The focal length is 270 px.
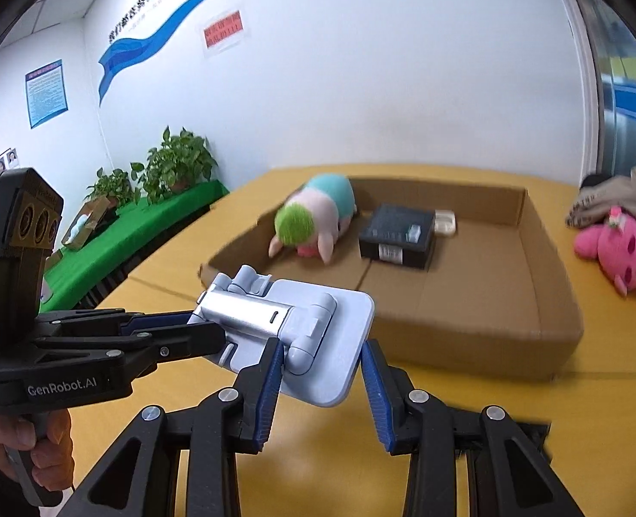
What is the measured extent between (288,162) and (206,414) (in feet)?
3.656

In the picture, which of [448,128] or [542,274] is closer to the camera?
[542,274]

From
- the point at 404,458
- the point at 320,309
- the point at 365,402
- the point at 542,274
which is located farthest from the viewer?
the point at 542,274

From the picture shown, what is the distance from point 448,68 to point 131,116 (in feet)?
6.066

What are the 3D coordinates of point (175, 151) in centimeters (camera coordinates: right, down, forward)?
(-69.3, -53.5, 108.3)

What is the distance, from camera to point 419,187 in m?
0.457

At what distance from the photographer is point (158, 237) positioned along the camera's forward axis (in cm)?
102.9

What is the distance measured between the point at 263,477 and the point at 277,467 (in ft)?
0.052

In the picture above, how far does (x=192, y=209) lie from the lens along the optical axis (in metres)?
1.164

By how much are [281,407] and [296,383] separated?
15.2 centimetres

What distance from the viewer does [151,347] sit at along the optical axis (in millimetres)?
100

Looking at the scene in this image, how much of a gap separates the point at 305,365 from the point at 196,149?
1.279 metres

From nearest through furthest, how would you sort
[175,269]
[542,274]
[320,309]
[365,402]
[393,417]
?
[393,417] → [320,309] → [365,402] → [542,274] → [175,269]

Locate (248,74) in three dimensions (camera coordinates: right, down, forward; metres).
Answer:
(-0.290, -0.776, 0.885)

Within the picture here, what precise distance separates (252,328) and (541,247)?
1.207 ft

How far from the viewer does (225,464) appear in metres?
0.045

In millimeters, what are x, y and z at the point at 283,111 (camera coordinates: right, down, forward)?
(-140, -596, 939)

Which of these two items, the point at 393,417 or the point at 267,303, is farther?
the point at 267,303

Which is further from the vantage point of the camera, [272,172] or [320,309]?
[272,172]

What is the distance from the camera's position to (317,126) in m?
0.930

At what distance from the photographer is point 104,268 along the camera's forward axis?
771 millimetres

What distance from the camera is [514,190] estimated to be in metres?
0.363

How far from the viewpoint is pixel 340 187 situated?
0.433 meters
